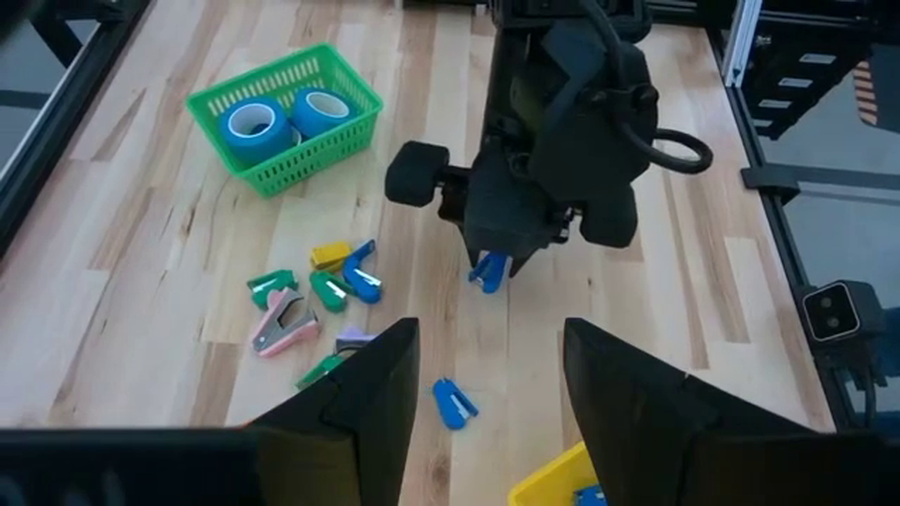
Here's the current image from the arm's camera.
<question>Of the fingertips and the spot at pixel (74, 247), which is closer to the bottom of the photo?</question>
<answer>the fingertips</answer>
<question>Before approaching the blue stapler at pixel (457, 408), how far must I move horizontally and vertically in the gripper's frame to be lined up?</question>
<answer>left 0.7 cm, down 17.3 cm</answer>
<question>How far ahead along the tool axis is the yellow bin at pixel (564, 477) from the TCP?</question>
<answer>roughly 14.4 cm</answer>
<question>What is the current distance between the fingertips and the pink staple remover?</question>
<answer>roughly 30.5 cm</answer>
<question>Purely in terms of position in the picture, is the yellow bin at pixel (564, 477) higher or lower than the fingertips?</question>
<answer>lower</answer>
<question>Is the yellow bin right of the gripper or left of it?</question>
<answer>right</answer>
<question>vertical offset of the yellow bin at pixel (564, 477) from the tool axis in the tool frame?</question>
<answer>down 19.2 cm</answer>
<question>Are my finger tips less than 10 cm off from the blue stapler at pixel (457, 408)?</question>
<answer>no</answer>
